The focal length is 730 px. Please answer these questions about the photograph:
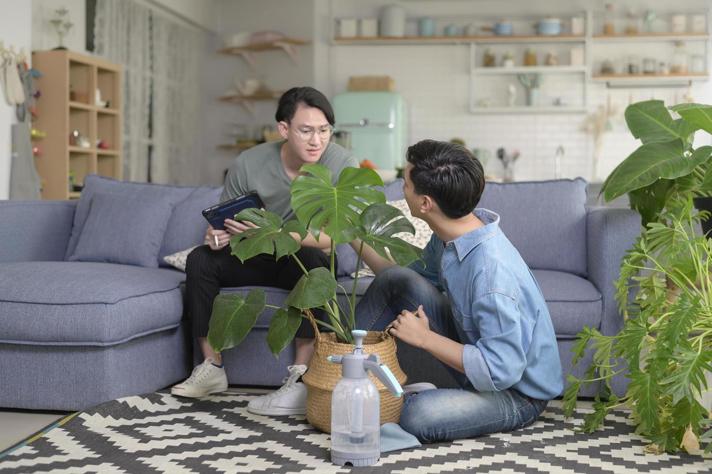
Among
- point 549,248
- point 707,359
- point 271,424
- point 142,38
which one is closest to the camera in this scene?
point 707,359

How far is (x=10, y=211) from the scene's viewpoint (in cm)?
320

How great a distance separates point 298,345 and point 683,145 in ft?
5.08

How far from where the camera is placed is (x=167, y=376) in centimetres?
276

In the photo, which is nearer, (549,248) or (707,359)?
(707,359)

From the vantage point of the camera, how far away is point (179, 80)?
7.74 metres

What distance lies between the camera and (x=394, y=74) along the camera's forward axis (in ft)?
25.4

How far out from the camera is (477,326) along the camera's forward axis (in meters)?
2.10

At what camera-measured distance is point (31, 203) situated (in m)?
3.33

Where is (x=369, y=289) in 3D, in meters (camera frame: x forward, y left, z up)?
(2.40, -0.04, -0.18)

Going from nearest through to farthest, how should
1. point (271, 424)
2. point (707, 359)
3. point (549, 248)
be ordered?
point (707, 359), point (271, 424), point (549, 248)

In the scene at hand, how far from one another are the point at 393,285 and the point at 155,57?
5.75 metres

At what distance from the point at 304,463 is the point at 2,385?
1.22m

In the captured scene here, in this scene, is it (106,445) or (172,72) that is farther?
(172,72)

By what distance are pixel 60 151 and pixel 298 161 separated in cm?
331

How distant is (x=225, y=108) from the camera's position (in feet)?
26.8

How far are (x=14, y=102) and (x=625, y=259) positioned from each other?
438cm

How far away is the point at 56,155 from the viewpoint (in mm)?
5457

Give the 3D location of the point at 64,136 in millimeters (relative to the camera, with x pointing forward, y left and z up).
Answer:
(5418, 2176, 753)

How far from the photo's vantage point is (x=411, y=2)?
7.71 meters

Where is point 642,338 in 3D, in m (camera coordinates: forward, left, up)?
(2.11, -0.83, -0.29)

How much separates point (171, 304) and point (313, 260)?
564mm
